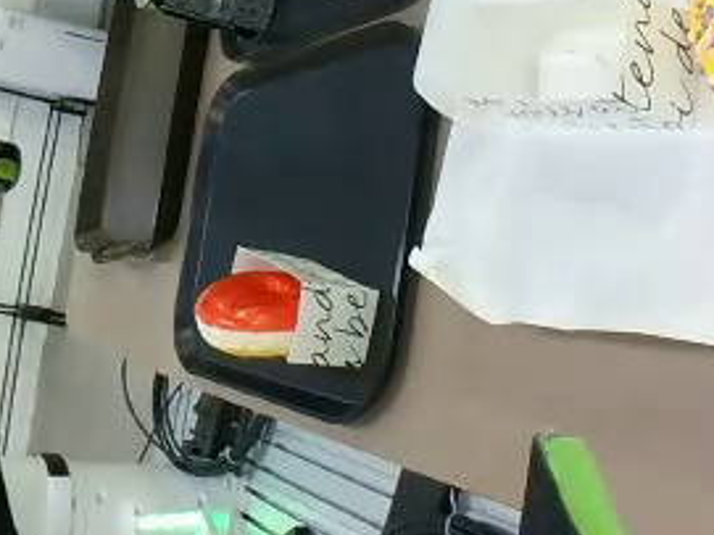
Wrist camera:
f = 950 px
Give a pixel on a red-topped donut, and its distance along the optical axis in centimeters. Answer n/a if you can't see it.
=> 256,314, 59.2 cm
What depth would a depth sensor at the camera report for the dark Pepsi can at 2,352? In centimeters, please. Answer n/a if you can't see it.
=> n/a
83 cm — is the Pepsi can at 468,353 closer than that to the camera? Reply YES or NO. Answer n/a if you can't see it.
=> n/a
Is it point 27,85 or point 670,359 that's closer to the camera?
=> point 670,359
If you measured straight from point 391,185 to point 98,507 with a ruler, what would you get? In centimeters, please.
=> 62.1
